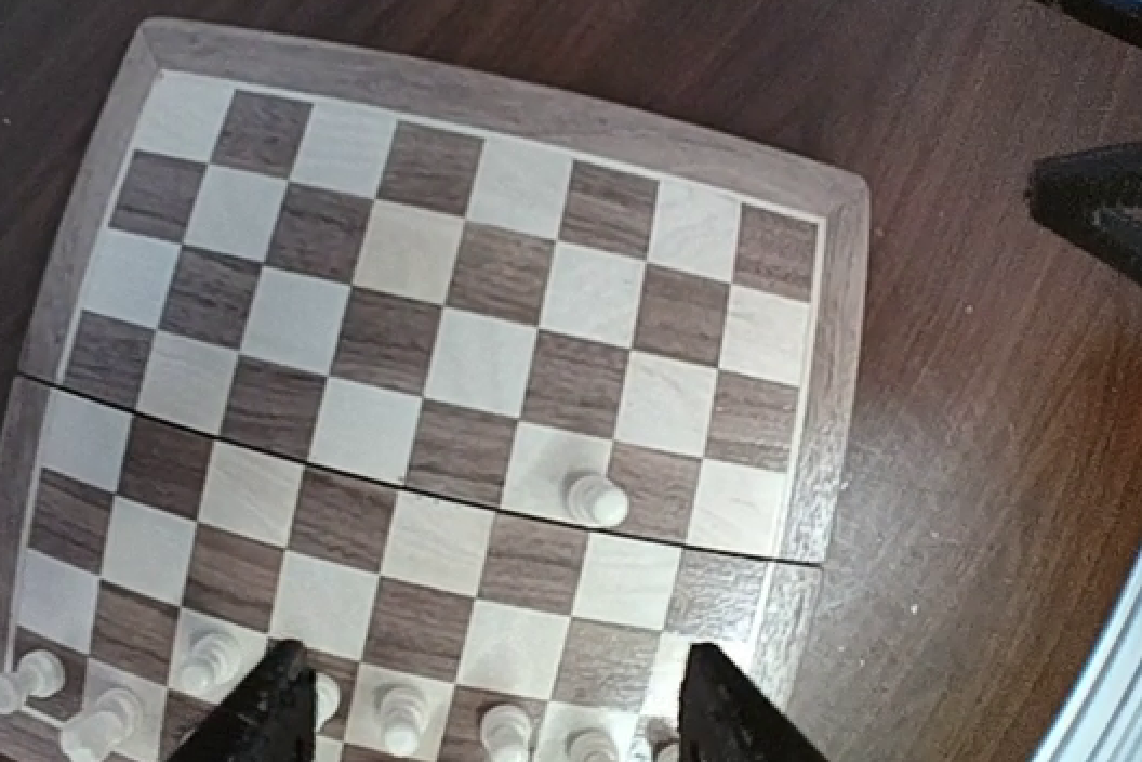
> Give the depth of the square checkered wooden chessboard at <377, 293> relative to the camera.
23.1 centimeters
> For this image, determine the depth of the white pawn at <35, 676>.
18.9 centimeters
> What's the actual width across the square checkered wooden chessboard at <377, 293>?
12.0 centimeters
